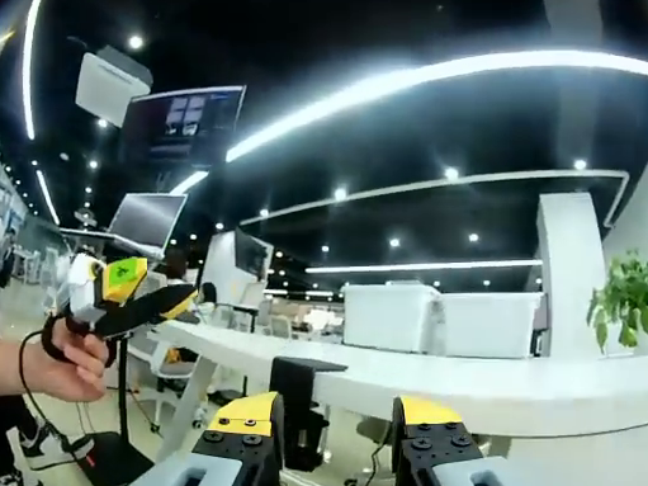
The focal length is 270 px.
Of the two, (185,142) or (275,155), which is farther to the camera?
(275,155)

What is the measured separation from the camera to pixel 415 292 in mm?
1012

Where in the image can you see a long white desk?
[495, 387]

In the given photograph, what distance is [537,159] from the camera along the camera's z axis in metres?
2.261

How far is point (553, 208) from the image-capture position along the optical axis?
2246mm

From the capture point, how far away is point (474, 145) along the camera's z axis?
2492mm

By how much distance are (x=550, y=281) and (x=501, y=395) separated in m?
3.011

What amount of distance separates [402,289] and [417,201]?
2.886m

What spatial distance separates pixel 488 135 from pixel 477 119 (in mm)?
248

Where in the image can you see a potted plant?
(641, 295)

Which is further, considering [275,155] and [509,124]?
[275,155]

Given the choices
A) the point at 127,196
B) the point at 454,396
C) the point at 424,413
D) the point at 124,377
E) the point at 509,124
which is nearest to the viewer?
the point at 424,413

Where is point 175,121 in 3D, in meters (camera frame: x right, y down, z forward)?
(-0.591, -0.493, 0.868)

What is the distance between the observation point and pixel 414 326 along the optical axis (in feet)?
3.226

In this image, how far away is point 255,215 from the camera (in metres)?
4.978

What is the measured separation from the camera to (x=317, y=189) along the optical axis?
3.951 m

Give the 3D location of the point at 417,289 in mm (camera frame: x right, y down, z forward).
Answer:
(373, 184, 1009)

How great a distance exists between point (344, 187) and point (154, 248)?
322.1 centimetres

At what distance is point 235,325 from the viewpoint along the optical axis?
225.9 centimetres
